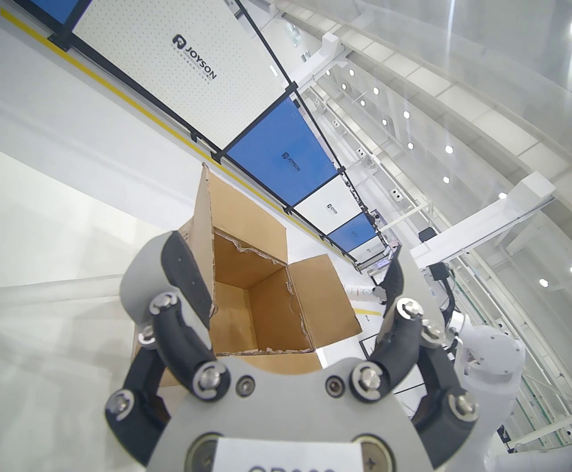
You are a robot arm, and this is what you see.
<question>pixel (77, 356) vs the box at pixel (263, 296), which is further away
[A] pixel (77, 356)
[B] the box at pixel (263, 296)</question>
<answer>[B] the box at pixel (263, 296)</answer>
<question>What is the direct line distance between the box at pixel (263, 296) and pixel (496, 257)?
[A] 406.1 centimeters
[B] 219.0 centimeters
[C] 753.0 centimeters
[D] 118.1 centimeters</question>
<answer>[C] 753.0 centimeters</answer>
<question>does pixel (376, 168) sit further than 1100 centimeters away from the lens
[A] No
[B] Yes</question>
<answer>[A] No</answer>
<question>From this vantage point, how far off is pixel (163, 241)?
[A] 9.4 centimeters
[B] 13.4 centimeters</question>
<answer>[A] 9.4 centimeters</answer>
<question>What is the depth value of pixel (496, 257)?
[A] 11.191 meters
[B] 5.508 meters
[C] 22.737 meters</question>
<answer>[B] 5.508 meters</answer>
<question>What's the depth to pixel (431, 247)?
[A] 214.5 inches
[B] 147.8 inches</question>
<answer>[A] 214.5 inches</answer>
